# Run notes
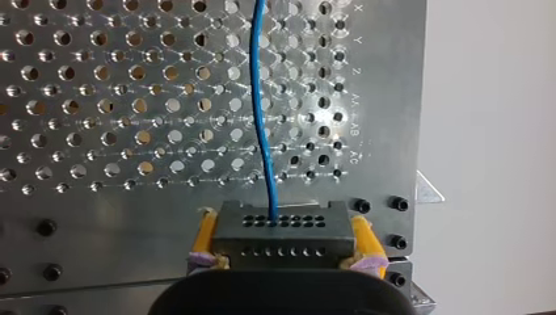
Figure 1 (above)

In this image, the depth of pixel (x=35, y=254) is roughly 0.253 m.
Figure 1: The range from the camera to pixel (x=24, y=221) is 0.248 m.
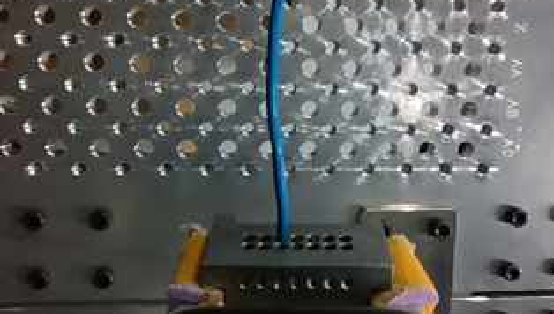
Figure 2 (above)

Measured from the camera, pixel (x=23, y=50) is 0.244 m away.
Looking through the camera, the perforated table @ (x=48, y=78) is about 0.247 m away.
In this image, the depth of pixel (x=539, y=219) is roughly 0.277 m.
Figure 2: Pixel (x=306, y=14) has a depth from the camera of 0.250 m.
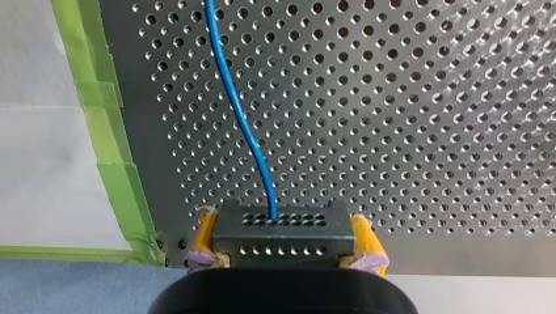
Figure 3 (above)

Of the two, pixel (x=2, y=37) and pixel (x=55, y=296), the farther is pixel (x=55, y=296).
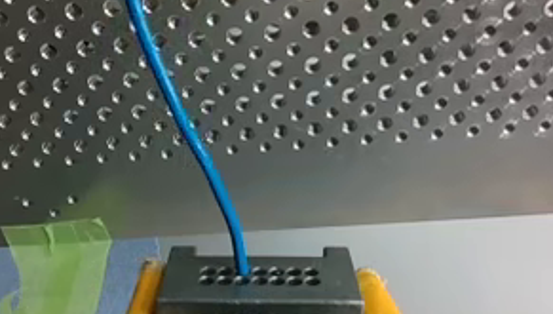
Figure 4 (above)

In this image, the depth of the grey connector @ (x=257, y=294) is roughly 0.112 m.
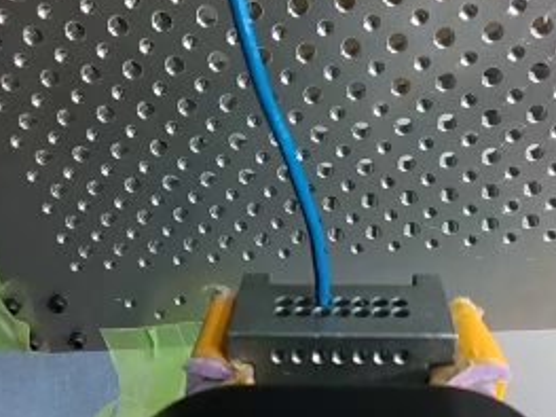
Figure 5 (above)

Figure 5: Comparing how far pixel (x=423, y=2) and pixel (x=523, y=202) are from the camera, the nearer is pixel (x=423, y=2).
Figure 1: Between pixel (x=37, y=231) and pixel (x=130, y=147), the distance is 0.079 m.
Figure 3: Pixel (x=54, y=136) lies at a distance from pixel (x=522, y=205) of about 0.480 m.
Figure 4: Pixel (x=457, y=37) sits 0.305 m from the camera.
